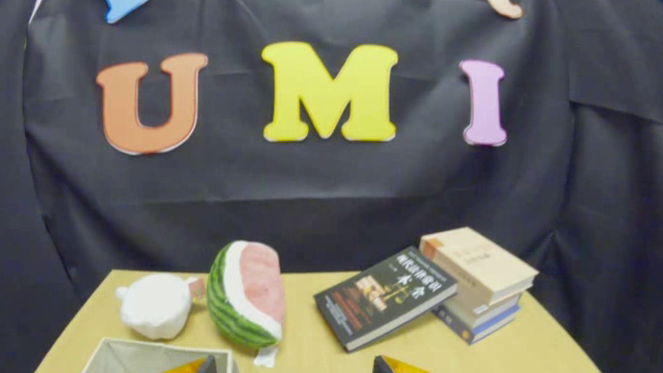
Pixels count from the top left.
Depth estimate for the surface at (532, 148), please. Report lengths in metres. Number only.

0.907

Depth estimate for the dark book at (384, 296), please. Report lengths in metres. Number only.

0.568

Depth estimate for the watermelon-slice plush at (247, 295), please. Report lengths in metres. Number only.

0.491

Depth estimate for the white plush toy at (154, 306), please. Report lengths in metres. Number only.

0.448

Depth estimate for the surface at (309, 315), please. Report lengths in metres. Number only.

0.611

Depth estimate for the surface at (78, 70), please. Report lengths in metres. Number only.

0.624

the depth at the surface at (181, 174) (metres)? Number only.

0.759

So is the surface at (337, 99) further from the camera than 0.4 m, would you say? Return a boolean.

true

